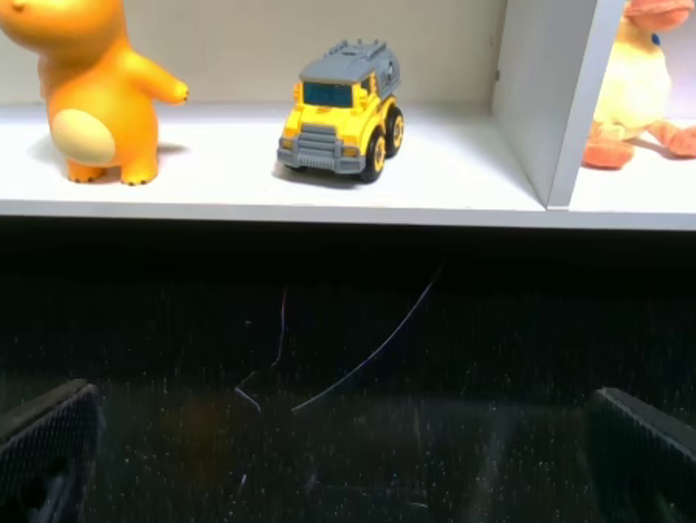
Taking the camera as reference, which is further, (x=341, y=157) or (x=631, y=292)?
(x=631, y=292)

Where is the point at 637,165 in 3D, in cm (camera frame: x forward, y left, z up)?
(34.6, -19.1, 6.4)

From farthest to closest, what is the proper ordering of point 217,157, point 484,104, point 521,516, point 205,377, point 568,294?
point 484,104, point 568,294, point 217,157, point 205,377, point 521,516

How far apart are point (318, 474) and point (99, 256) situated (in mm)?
288

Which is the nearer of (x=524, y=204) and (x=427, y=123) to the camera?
(x=524, y=204)

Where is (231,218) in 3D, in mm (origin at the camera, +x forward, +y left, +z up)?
(307, 72, 27)

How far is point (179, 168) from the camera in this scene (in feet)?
1.13

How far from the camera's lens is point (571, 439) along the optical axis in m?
0.28

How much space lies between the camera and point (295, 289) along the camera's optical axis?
391mm

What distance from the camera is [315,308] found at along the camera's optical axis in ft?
1.22

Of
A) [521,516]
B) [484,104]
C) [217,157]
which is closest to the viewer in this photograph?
[521,516]

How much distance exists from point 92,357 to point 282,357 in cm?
12.9

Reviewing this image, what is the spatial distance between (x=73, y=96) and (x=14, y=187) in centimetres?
8.6

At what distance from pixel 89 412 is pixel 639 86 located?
1.198ft

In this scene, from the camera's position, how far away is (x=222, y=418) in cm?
28.6

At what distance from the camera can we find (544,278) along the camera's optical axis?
0.41 metres

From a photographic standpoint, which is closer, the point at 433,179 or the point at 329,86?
the point at 329,86

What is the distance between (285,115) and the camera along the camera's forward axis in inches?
17.07

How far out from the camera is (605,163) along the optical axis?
341mm

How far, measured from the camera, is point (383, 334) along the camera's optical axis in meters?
0.35

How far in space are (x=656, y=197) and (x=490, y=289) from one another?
5.01 inches

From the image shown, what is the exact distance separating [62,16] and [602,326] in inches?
15.14

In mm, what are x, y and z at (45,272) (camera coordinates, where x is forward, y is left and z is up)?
(408, 257, -9)
